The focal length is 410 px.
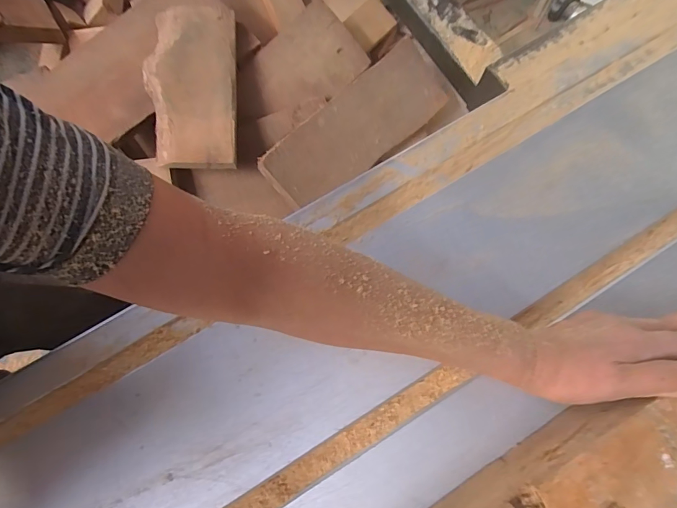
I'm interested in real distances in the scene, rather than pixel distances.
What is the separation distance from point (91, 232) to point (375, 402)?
27.8 centimetres

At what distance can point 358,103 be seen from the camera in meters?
1.359

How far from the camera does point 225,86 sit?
3.694 feet

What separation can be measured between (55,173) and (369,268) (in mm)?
193

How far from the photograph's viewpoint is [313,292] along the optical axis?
272 mm

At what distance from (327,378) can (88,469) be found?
9.07 inches

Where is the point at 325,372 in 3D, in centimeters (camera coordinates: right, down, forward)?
(-1.3, 11.3, 38.4)

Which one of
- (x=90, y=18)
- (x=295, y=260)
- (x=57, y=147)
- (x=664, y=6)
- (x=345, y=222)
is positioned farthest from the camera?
(x=90, y=18)

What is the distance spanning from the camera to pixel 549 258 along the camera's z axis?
1.373 ft

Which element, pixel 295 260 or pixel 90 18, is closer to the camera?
pixel 295 260

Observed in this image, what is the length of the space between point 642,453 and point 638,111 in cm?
36.3

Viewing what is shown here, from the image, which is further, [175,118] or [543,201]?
[175,118]

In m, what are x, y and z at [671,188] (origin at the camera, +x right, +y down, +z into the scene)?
(0.352, -0.069, 0.439)

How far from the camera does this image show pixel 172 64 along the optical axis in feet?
3.607

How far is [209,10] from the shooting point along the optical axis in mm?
1121

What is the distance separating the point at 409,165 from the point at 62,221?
1.106 feet

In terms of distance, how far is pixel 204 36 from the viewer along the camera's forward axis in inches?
43.66

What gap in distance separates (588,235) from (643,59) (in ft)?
0.761

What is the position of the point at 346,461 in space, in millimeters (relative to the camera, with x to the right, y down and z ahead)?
(7, 190, 366)

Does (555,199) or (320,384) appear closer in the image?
(320,384)

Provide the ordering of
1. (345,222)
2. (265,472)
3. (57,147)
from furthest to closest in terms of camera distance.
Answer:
(345,222)
(265,472)
(57,147)

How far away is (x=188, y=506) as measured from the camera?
35.0cm

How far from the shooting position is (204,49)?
1.109 meters
